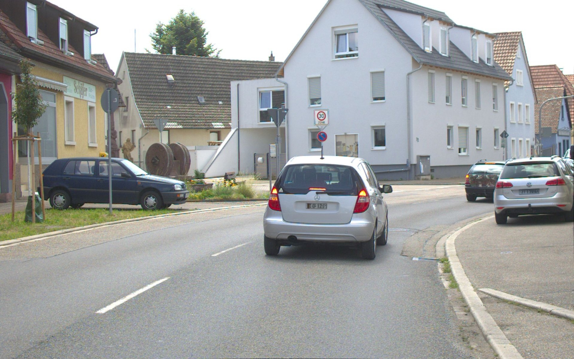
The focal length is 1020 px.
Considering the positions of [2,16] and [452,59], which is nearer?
[2,16]

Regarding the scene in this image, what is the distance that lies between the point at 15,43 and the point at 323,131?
89.1ft

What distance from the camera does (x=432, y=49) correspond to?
57.9 meters

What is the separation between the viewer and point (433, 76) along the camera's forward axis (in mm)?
57330

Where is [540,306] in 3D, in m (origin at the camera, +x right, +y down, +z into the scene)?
(2.62, 1.33, 10.55)

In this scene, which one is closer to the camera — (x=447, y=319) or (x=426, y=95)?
(x=447, y=319)

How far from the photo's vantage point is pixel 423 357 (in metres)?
8.11

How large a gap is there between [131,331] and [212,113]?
70.4 meters

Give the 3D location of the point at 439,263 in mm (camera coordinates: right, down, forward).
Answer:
(2377, 1334, 15775)

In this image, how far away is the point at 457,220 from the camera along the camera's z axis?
24623mm

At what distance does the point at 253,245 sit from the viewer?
17.7 m

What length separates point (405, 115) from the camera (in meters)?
56.6

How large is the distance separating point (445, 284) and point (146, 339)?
527 cm

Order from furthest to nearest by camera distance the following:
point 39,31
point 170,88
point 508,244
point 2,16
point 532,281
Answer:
point 170,88 > point 39,31 > point 2,16 > point 508,244 > point 532,281

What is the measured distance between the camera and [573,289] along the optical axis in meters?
11.4

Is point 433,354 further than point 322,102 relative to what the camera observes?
No

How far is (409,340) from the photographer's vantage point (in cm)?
877

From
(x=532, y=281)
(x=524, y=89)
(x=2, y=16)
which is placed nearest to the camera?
(x=532, y=281)

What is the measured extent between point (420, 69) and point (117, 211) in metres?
33.9

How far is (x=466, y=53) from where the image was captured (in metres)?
63.4

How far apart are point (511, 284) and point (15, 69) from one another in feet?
74.6

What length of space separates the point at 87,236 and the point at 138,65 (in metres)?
61.4

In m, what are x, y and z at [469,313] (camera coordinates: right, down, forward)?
(1.93, 1.42, 10.68)
